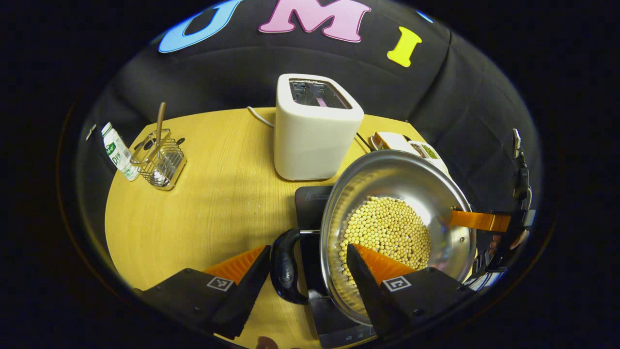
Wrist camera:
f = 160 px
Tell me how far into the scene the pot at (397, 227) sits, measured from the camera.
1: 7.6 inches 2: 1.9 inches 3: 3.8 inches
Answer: 1
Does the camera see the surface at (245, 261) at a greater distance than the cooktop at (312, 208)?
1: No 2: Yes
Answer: 1
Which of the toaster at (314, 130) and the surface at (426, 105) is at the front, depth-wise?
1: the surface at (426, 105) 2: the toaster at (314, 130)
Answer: 2
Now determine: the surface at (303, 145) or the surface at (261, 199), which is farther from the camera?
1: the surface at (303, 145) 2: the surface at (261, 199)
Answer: 2
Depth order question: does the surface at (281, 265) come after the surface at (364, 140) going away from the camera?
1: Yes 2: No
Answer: 2
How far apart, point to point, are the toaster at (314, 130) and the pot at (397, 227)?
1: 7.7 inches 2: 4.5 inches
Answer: 1
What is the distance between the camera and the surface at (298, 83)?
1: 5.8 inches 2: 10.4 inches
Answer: 2
